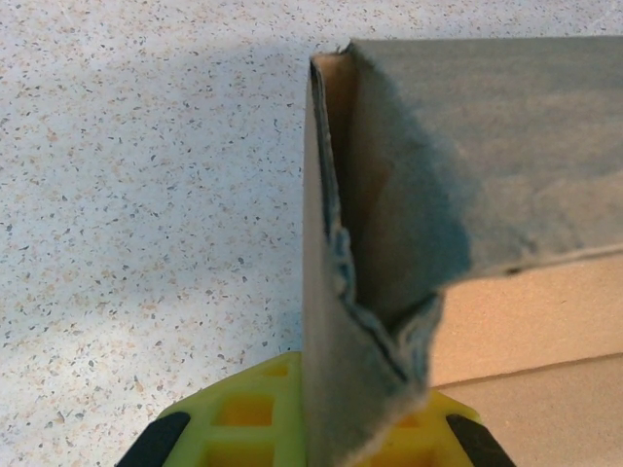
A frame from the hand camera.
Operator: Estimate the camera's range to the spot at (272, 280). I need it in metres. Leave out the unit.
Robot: 0.233
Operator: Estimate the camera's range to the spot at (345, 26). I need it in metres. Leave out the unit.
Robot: 0.306
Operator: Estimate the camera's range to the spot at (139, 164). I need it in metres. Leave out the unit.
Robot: 0.246
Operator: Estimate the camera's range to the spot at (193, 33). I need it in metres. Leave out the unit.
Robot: 0.284
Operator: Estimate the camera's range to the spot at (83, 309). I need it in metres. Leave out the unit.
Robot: 0.214
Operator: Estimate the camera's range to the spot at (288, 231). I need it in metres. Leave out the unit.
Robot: 0.245
